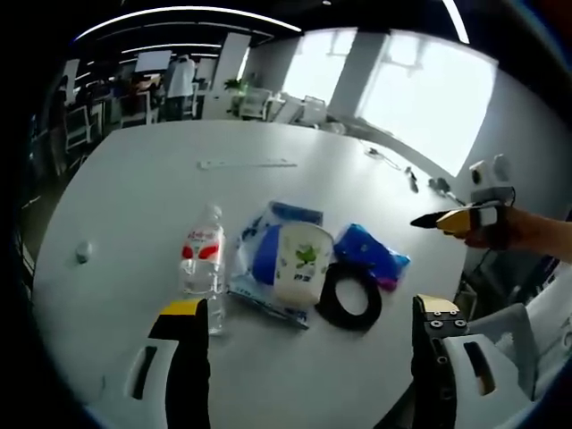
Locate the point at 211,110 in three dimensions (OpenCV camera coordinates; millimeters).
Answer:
(-1473, -1739, 2385)

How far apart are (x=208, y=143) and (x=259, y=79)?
5455 mm

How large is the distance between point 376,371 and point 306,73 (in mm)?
4388

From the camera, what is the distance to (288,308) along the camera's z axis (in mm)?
206

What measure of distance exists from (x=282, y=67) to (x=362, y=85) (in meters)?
2.59

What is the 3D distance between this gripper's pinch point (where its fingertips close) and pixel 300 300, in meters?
0.08

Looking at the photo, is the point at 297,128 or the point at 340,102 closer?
the point at 297,128

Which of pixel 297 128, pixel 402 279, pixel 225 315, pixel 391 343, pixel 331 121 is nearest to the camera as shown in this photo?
pixel 225 315

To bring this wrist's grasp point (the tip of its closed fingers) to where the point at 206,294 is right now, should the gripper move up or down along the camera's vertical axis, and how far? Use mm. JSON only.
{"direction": "down", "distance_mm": 23}

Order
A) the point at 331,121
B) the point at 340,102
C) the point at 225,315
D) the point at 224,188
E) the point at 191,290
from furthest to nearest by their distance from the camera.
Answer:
1. the point at 340,102
2. the point at 331,121
3. the point at 224,188
4. the point at 225,315
5. the point at 191,290

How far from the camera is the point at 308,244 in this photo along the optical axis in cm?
20.8

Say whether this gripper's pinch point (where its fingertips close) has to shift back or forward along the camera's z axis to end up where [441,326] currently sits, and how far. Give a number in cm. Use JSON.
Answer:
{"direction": "back", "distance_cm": 6.3}

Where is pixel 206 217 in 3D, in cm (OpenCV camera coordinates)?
(-13.5, -0.3, 23.7)

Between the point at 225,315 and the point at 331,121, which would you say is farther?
the point at 331,121

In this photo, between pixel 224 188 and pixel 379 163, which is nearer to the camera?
pixel 224 188

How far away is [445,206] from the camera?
0.88 meters

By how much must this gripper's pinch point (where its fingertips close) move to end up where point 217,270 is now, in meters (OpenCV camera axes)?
(-0.086, 0.001, 0.052)

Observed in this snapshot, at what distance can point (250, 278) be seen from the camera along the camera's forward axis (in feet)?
0.73

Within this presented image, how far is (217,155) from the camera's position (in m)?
0.49

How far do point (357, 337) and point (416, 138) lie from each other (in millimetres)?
2504

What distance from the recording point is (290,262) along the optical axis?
0.20m

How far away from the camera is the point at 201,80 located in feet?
11.68

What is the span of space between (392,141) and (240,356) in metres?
2.63

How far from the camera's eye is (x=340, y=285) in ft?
0.87

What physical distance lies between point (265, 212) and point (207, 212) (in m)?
0.11

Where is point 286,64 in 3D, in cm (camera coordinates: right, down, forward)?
(-42.9, -376.1, 345.4)

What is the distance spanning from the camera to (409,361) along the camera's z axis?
18.0 cm
